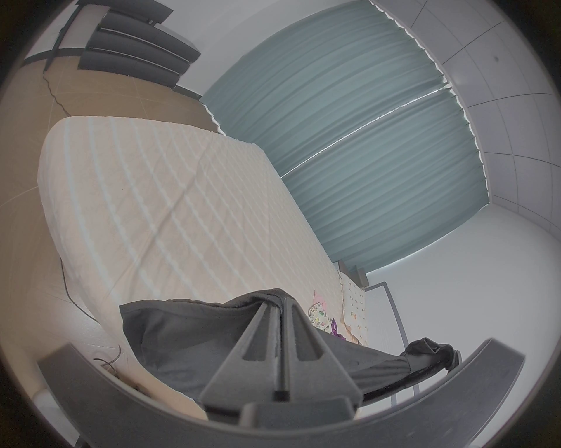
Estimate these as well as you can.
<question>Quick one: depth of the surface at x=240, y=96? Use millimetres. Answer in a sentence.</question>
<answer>The surface at x=240, y=96 sits 1513 millimeters from the camera.</answer>
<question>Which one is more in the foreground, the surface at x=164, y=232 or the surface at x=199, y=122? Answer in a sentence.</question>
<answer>Between the surface at x=199, y=122 and the surface at x=164, y=232, the nearer to the camera turns out to be the surface at x=164, y=232.</answer>
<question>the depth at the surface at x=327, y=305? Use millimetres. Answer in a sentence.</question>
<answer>The surface at x=327, y=305 has a depth from the camera of 939 millimeters.</answer>
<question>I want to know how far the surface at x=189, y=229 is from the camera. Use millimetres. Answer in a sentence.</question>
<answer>In this image, the depth of the surface at x=189, y=229 is roughly 392 millimeters.</answer>
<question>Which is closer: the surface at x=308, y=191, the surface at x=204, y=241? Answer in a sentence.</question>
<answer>Of the surface at x=308, y=191 and the surface at x=204, y=241, the one in front from the camera's view is the surface at x=204, y=241.</answer>
